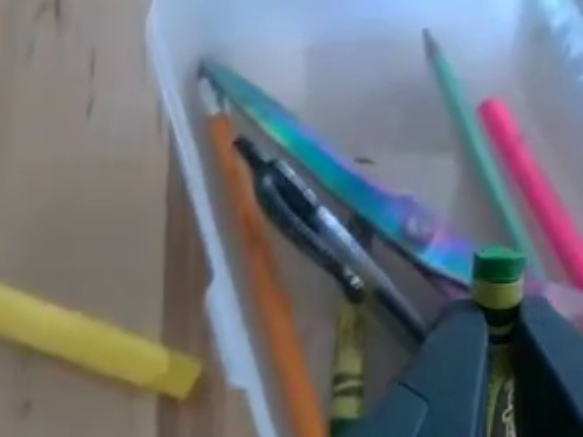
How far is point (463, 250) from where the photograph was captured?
0.179 m

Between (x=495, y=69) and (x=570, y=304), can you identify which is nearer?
(x=570, y=304)

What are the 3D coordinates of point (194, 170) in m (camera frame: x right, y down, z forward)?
(-0.028, -0.015, 0.205)

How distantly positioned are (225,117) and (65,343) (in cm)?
8.3

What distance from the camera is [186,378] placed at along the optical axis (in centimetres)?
17.0

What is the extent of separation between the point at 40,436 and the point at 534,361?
5.44 inches

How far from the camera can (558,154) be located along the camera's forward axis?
21.4cm

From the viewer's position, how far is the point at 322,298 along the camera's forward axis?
191 millimetres

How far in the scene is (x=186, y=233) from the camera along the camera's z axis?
0.200 metres

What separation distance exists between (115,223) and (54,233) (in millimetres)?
16

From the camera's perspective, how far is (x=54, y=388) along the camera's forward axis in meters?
0.179

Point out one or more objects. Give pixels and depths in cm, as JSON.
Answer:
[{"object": "supply box", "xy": [363, 4], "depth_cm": 21.7}, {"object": "green-tipped crayon", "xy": [495, 276], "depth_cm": 9.7}]

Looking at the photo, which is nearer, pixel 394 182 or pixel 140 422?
pixel 140 422

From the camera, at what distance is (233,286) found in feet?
0.631

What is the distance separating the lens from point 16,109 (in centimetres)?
21.4

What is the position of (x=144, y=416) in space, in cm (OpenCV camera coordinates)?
(-3.6, 5.1, 17.7)

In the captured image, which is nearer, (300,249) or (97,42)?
(300,249)

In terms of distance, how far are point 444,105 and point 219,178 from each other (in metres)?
0.084
